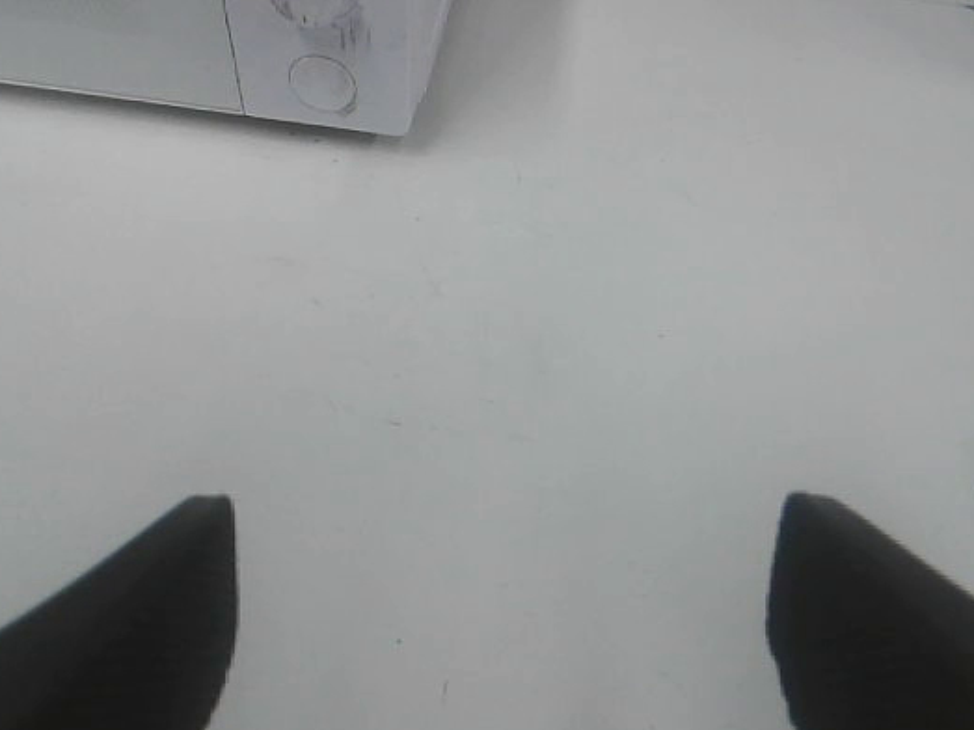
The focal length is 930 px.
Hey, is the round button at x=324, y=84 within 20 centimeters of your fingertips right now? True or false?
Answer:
false
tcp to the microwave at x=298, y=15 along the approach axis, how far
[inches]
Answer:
14.5
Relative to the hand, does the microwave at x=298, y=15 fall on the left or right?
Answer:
left
